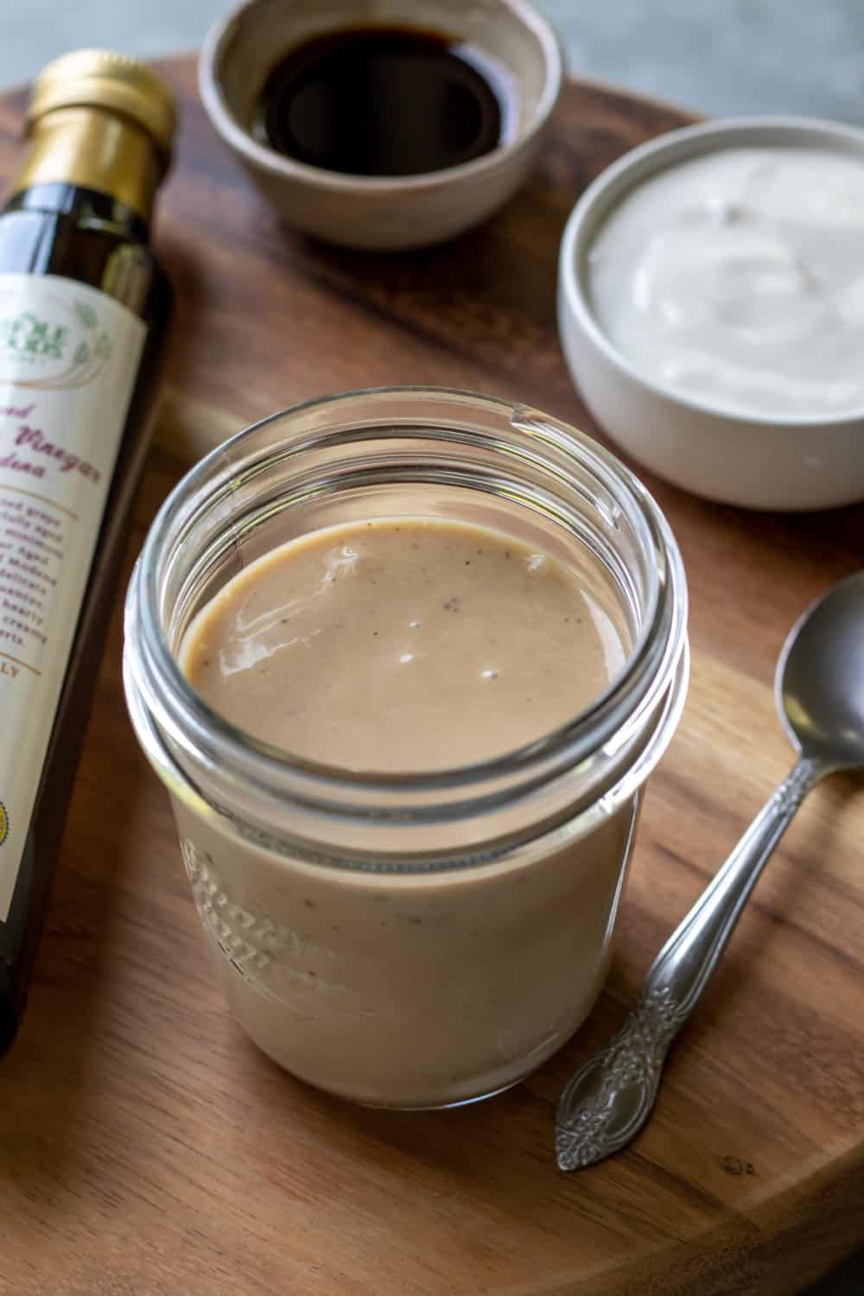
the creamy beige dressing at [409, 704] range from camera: 0.331 m
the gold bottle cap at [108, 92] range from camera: 0.453 m
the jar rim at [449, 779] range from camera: 0.294 m
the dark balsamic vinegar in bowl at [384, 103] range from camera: 0.523 m
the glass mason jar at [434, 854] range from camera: 0.305 m
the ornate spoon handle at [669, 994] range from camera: 0.367 m
